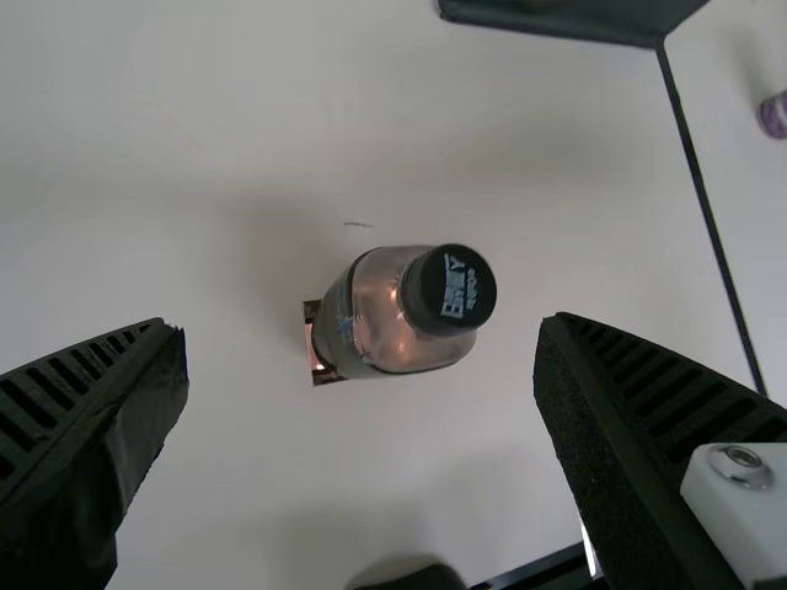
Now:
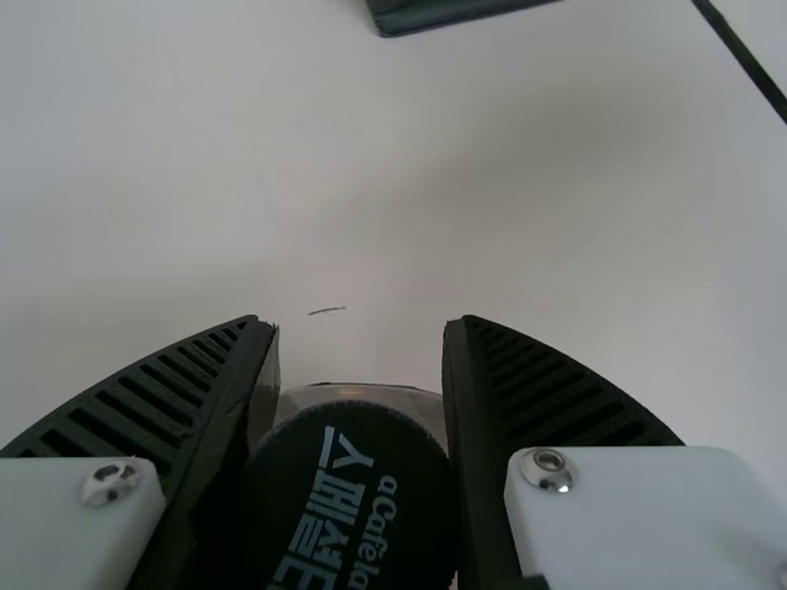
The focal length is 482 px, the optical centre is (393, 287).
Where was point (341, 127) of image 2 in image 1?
[396, 83]
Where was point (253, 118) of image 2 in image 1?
[328, 50]
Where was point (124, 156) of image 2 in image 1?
[214, 44]
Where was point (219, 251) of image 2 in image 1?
[282, 152]
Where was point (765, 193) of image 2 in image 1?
[670, 234]
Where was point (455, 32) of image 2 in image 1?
[497, 37]
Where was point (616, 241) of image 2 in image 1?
[569, 237]
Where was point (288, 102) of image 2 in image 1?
[358, 47]
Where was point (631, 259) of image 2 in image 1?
[576, 253]
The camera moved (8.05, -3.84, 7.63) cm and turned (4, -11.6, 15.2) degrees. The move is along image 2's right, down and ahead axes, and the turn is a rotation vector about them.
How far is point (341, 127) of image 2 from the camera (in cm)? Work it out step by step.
In image 1: (396, 83)
Lens distortion: small
Without the rotation = (396, 83) rotated by (-4, 11.6, -15.2) degrees = (443, 113)
Shift in x = 443 - 341 = 102 px
Pixels from centre = 443 - 393 = 50 px
Depth = (focal length * move right - pixels from centre * move ahead) / shift = (482 * 8.05 - 50 * 7.63) / 102 = (3880.1 - 381.5) / 102 = 3498.6 / 102 = 34.3 cm
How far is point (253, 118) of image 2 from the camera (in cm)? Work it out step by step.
In image 1: (328, 50)
Lens distortion: small
Without the rotation = (328, 50) rotated by (-4, 11.6, -15.2) degrees = (373, 105)
Shift in x = 373 - 253 = 120 px
Pixels from centre = 373 - 393 = -20 px
Depth = (focal length * move right - pixels from centre * move ahead) / shift = (482 * 8.05 - (-20) * 7.63) / 120 = (3880.1 - (-152.6)) / 120 = 4032.7 / 120 = 33.6 cm
